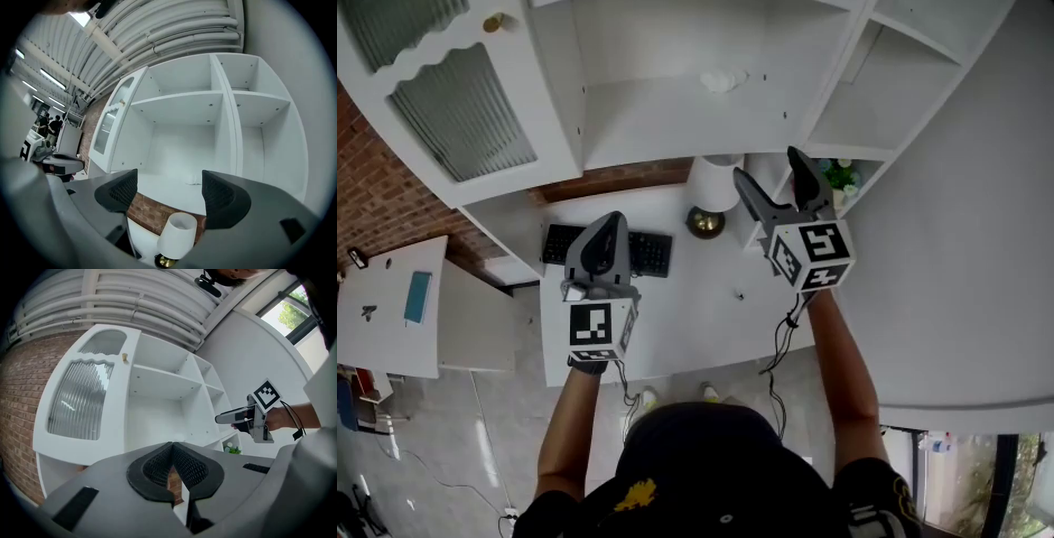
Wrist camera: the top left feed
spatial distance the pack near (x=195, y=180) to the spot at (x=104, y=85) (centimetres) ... 224
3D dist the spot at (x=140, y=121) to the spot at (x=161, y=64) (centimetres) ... 38
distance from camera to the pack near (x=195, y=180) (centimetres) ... 33
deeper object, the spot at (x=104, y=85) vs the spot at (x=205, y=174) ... spot at (x=104, y=85)
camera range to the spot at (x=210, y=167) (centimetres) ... 34
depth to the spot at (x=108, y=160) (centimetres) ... 26
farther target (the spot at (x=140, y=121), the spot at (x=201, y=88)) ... spot at (x=201, y=88)
